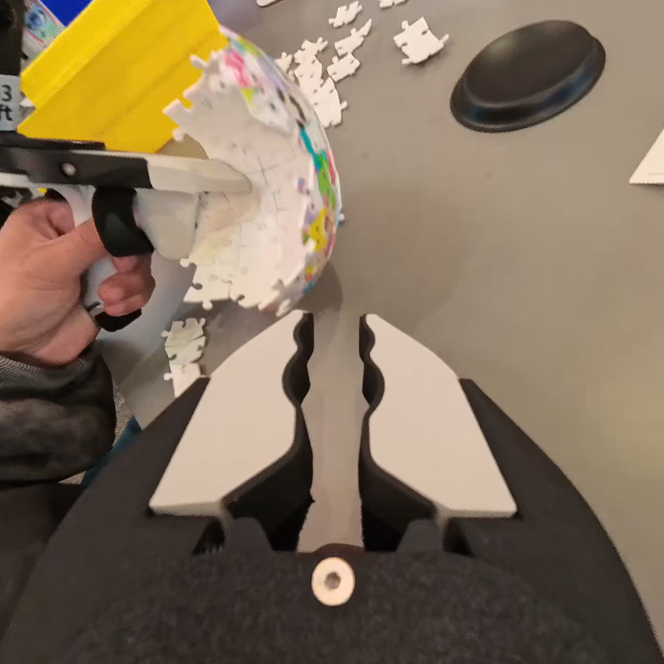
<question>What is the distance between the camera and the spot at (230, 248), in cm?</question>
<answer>22.7</answer>
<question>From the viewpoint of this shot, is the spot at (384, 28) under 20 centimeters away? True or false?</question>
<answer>False.</answer>
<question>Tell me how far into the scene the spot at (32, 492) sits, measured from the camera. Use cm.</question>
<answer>25.4</answer>
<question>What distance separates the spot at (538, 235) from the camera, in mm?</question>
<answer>189</answer>
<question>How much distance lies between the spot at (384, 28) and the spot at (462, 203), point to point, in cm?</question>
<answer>24.5</answer>
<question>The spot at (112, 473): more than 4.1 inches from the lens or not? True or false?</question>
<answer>False.</answer>
